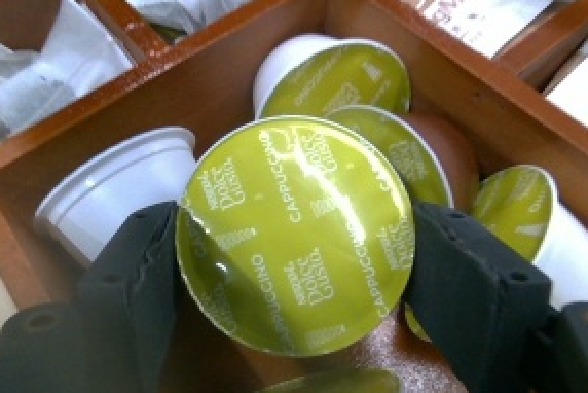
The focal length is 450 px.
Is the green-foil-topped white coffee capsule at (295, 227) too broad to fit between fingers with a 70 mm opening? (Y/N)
N
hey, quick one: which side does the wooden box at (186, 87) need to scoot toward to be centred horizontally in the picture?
Right
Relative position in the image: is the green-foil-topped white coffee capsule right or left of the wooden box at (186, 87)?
Right
